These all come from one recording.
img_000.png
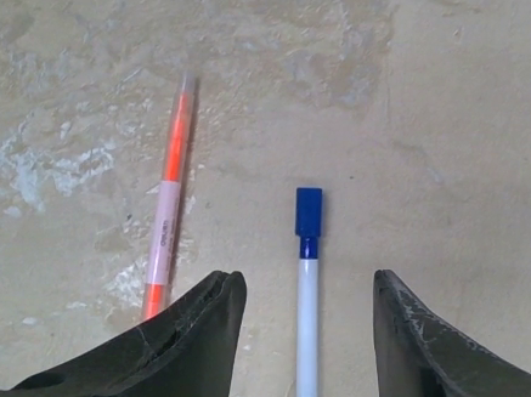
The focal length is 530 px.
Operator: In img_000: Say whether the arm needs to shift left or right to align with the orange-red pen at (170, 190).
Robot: left
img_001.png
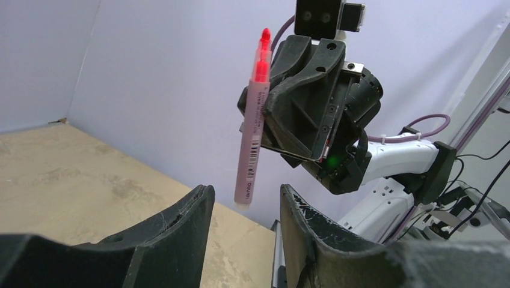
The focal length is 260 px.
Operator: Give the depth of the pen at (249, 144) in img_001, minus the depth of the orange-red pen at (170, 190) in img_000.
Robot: -108 millimetres
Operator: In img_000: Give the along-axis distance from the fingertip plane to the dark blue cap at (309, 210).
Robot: roughly 76 millimetres
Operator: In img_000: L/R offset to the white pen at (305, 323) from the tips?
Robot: 5 millimetres to the left
